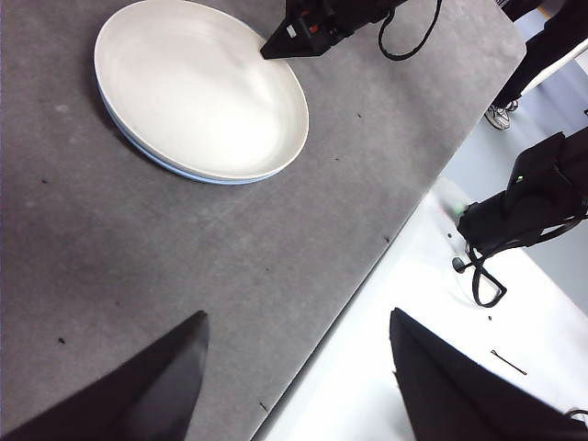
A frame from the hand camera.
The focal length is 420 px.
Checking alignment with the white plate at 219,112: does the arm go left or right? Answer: left
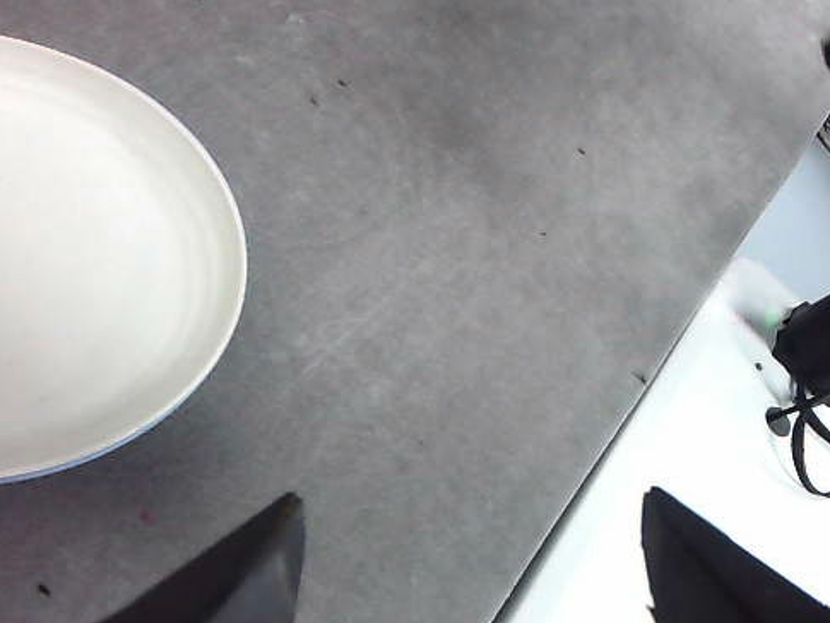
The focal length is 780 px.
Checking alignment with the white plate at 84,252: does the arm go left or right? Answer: left
